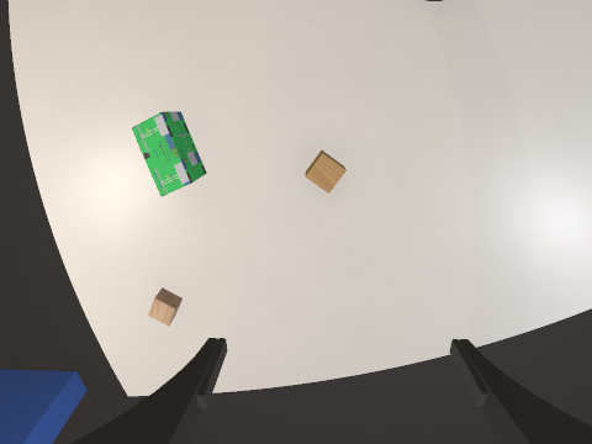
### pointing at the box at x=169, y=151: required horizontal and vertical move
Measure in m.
0.148 metres to the left, 0.051 metres up

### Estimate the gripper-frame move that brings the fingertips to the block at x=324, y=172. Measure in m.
0.000 metres to the left, 0.023 metres up, 0.257 metres forward

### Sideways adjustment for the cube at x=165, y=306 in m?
0.189 metres to the left

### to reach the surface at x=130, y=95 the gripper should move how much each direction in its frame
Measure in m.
0.219 metres to the left, 0.113 metres up, 0.280 metres forward

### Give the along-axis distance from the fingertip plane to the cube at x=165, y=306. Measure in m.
0.256 metres

